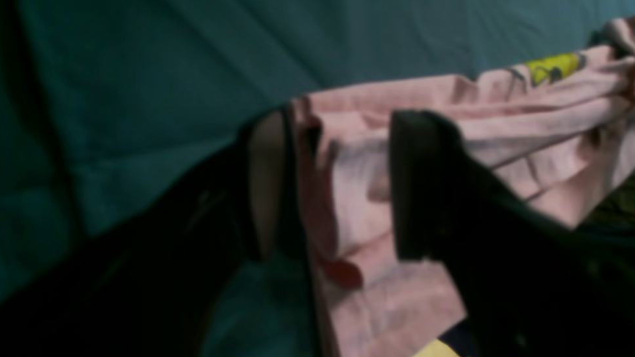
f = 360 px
Question: How far into the scene is the surface at column 463, row 47, counting from the camera (centimeters)?
Answer: About 27.2 centimeters.

Question: What's the camera depth reading for the surface at column 619, row 10 (centimeters)?
Answer: About 43.9 centimeters.

Question: Report the depth value at the surface at column 552, row 209. (in centimeters)
Answer: About 34.5 centimeters.

Question: Would the surface at column 629, row 226 be more than 200 centimeters from the camera in this shot? Answer yes or no.
Answer: No.

Question: Between the surface at column 596, row 110 and the surface at column 629, row 226, how far is it (centimeters)?
Answer: About 94.0 centimeters.

Question: If I drew a straight line from the surface at column 463, row 47 to the surface at column 552, row 209, how long would it be (centimeters)?
Answer: About 19.9 centimeters.

Question: What distance separates the surface at column 294, row 339 from the camera (centimeters)?
Answer: About 20.7 centimeters.

Question: Give the depth of the surface at column 596, row 110 relative to the camera. (in centimeters)
Answer: About 34.2 centimeters.

